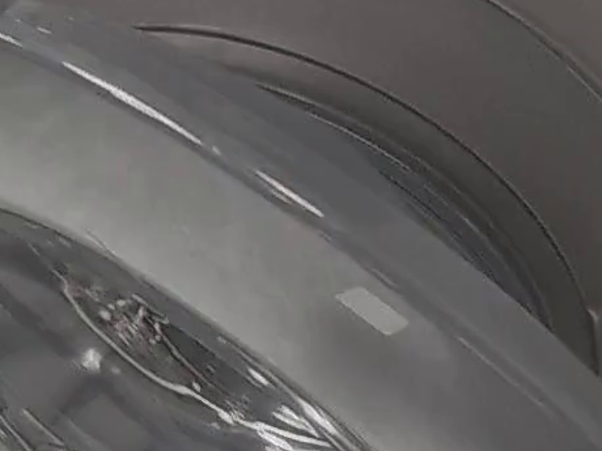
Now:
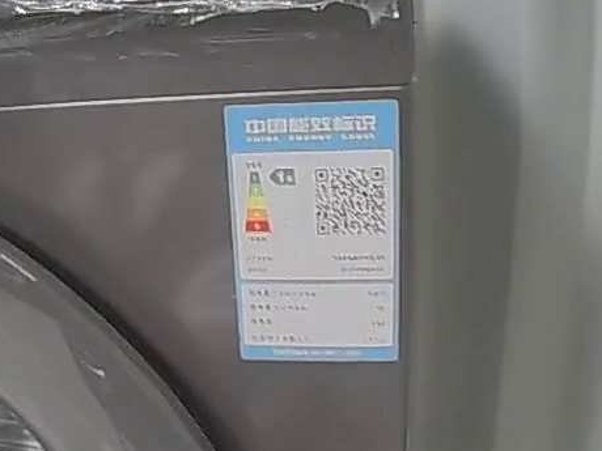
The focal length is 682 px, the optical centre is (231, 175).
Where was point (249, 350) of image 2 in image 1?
out of view
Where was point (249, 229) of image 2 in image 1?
out of view
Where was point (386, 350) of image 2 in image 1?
out of view
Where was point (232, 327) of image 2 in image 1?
out of view
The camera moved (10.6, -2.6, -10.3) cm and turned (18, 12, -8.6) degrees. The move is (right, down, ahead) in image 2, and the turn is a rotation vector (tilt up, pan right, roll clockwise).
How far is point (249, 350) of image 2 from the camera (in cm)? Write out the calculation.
Same point in image 1: out of view, so can't triangulate
Estimated depth ≈ 29.1 cm
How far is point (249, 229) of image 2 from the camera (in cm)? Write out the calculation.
Same point in image 1: out of view, so can't triangulate
Estimated depth ≈ 27.6 cm
